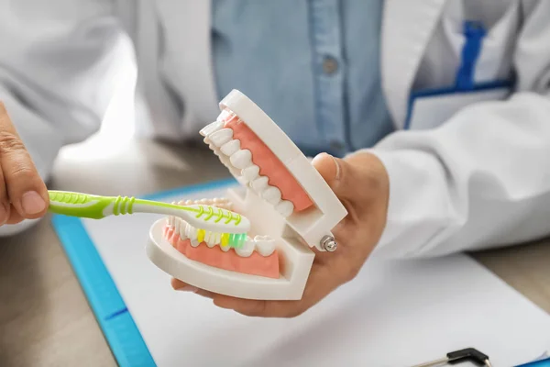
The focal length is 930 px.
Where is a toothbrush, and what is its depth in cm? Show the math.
Position in the image: (133, 205)
Endpoints: (50, 197), (248, 227)
Apparent size = √((248 − 50)² + (227 − 197)²) = 200 px
Real size ≈ 12.0 cm
Depth = focal length × real size ÷ apparent size = 930 × 12.0 ÷ 200 = 55.8 cm
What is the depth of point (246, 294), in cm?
58.8
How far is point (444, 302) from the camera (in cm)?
68.5
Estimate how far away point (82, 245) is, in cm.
73.9
